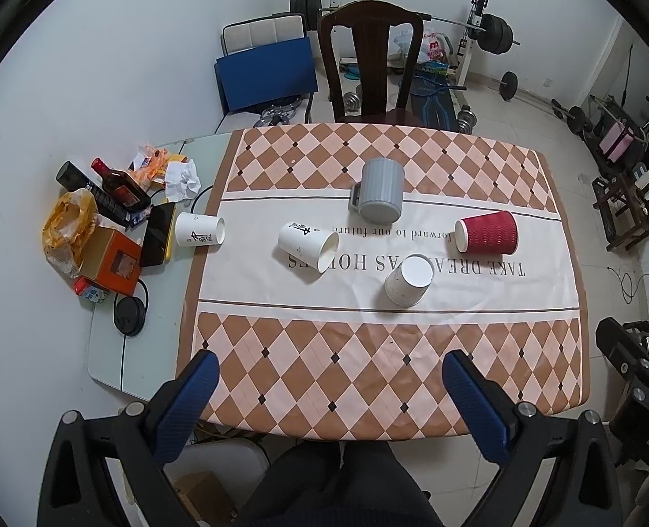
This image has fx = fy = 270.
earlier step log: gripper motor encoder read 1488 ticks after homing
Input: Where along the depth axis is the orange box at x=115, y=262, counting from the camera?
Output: That's 17.2 inches.
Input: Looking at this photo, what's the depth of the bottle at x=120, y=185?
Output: Approximately 19.0 inches.
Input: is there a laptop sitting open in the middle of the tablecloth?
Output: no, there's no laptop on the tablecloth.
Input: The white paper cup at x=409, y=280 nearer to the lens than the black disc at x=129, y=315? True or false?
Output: true
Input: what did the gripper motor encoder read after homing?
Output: it read 1488 ticks after homing.
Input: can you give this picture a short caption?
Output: a few cups and a grey mug scattered on a diamond-patterned tablecloth, with gym weights in the background.
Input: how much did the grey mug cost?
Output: i can't tell what the mug cost from a photo.
